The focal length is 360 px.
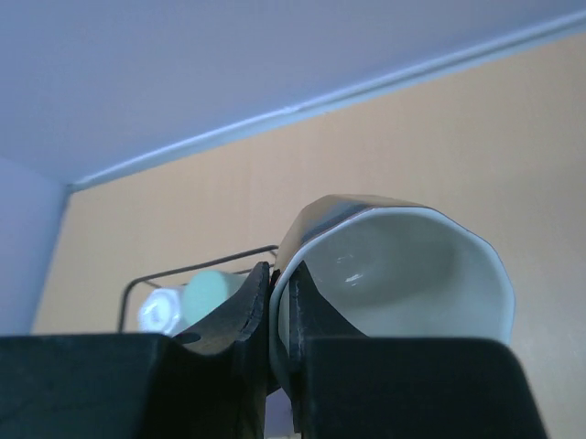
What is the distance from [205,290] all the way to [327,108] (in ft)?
1.221

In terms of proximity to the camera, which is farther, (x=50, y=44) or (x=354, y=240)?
(x=50, y=44)

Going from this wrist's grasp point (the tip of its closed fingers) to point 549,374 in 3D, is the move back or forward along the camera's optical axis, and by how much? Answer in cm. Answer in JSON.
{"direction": "forward", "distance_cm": 19.1}

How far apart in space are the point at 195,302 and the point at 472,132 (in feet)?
1.303

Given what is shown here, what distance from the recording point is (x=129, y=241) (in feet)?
2.240

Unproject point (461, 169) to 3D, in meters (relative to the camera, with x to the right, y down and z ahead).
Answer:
(0.210, -0.066, 0.452)

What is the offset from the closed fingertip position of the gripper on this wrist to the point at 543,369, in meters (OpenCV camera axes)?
(0.244, 0.122, 0.194)

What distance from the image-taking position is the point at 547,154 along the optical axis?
1.359 feet

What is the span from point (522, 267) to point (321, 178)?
280mm

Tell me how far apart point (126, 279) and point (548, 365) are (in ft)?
2.053

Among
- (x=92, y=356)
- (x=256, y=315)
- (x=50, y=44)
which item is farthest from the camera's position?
(x=50, y=44)

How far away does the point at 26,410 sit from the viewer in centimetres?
3.0

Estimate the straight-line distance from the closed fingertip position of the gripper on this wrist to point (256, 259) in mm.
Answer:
395

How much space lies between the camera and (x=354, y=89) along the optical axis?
0.578 meters

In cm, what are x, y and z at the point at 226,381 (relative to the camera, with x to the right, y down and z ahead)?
(-0.9, 2.2, 5.0)

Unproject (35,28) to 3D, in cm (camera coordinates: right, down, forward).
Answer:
(-36.2, -27.0, 49.9)

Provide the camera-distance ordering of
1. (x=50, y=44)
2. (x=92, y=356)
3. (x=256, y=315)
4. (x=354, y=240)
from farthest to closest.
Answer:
1. (x=50, y=44)
2. (x=354, y=240)
3. (x=256, y=315)
4. (x=92, y=356)

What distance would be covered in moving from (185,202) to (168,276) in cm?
13.7

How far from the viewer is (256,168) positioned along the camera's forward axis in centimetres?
60.7

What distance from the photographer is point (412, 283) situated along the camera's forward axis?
16.3 cm

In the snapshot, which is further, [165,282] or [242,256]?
[165,282]

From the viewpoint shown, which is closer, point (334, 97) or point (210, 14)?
point (210, 14)

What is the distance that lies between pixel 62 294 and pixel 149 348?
0.830m

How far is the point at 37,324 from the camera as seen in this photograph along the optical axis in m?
0.718

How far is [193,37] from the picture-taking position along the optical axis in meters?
0.508

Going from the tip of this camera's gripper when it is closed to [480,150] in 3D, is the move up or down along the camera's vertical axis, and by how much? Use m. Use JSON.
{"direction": "up", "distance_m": 0.109}

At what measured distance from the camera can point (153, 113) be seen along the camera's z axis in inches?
26.21
